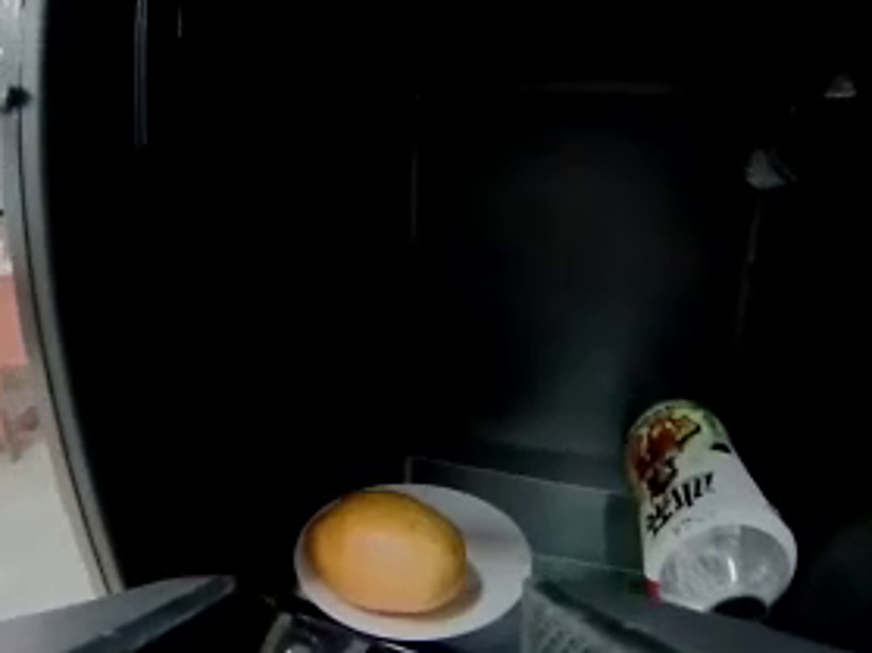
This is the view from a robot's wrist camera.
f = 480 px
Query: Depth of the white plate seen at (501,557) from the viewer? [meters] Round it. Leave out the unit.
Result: 0.32
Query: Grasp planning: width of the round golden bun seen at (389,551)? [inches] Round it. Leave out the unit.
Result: 4
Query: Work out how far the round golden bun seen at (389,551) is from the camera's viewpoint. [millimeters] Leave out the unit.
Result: 254
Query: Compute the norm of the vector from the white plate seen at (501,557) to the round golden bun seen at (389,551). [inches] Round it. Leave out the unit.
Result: 4
